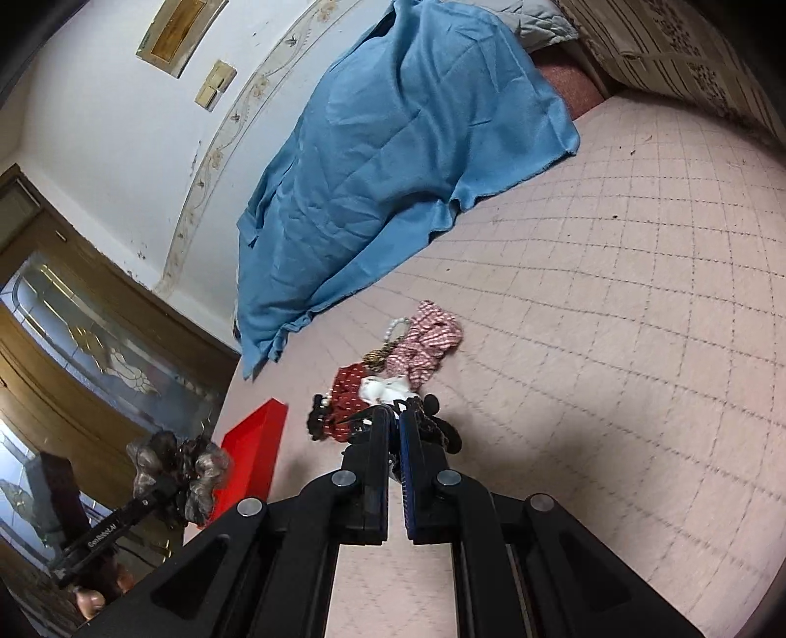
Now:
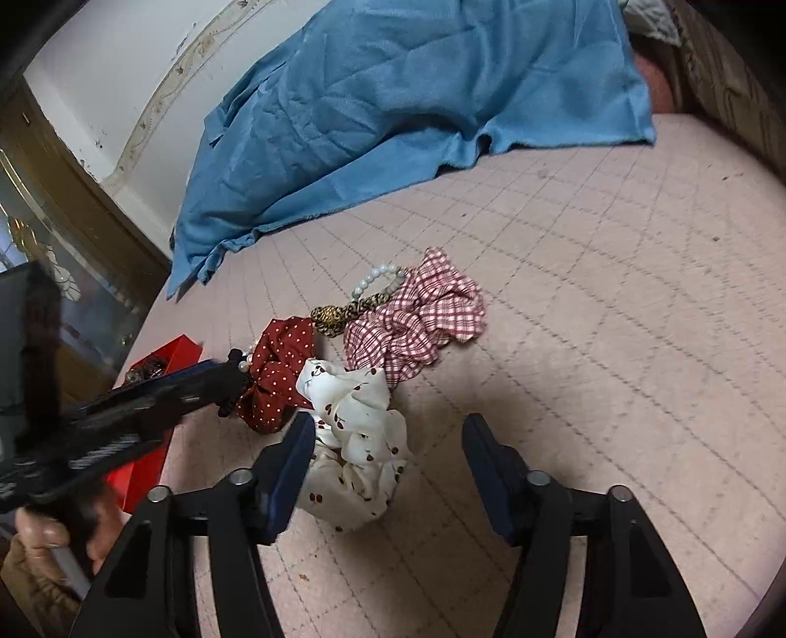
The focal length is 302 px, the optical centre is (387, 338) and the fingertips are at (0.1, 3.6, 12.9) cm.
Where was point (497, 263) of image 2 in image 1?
[468, 297]
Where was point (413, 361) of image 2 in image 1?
[424, 369]
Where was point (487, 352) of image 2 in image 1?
[464, 352]
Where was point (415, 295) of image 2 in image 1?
[417, 331]
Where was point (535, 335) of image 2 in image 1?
[490, 335]
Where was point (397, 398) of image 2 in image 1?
[421, 393]
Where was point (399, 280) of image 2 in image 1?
[408, 326]
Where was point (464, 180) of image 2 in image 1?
[446, 241]
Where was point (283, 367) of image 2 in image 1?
[352, 393]
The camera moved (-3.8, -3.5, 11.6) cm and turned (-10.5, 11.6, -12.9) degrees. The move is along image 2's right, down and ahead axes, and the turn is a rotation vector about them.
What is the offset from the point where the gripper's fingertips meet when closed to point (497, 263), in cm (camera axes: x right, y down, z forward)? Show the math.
Match in image 1: (468, 297)
Lens distortion: small
With the camera's turn undone = (468, 297) rotated by (10.5, -11.6, 12.9) degrees = (420, 254)
Parallax in x = 420 - 497 = -77 px
Pixels from centre = 420 - 387 = 33 px
Depth = (focal length * move right - pixels from centre * move ahead) / parallax = (302 * (-3.8) - 33 * 11.6) / (-77) = (-1147.6 - 382.8) / (-77) = -1530.4 / (-77) = 19.9 cm
Right of the camera ≈ 7.8 cm
Down from the camera ≈ -5.3 cm
From the fingertips = (right, down, depth) - fingertips = (7.8, -5.3, 19.9) - (0.1, 3.6, 12.9) = (7.7, -8.9, 7.0) cm
Between the fingers? no
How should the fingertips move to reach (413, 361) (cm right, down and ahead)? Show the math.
Match in image 1: (424, 369)
Lens distortion: small
With the camera's turn undone = (424, 369) rotated by (10.5, -11.6, 12.9) degrees = (361, 314)
Parallax in x = 361 - 413 = -52 px
Pixels from centre = 361 - 387 = -26 px
Depth = (focal length * move right - pixels from centre * move ahead) / parallax = (302 * (-3.8) - (-26) * 11.6) / (-52) = (-1147.6 - (-301.6)) / (-52) = -846 / (-52) = 16.3 cm
Right of the camera = (x - centre x) * depth / focal length = (413 - 387) * 16.3 / 302 = 1.4 cm
Down from the camera = (y - centre y) * depth / focal length = (361 - 338) * 16.3 / 302 = 1.2 cm
From the fingertips = (right, down, depth) - fingertips = (1.4, 1.2, 16.3) - (0.1, 3.6, 12.9) = (1.3, -2.4, 3.4) cm
Between the fingers? no
